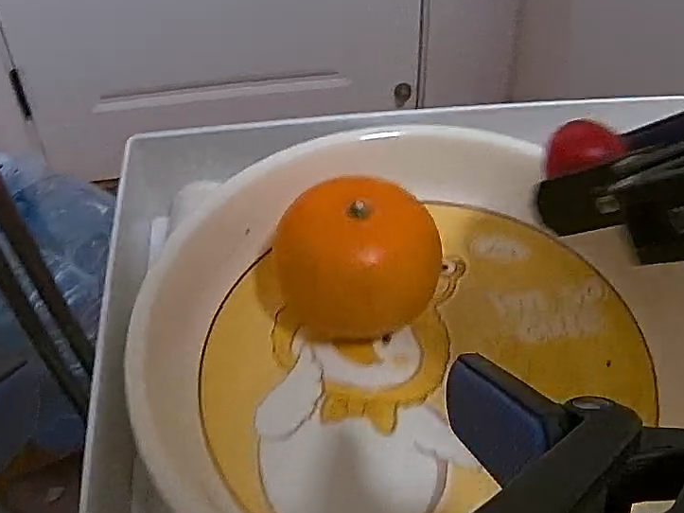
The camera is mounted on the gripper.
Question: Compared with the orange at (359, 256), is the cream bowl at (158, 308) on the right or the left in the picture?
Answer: Left

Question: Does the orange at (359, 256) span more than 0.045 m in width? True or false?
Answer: True

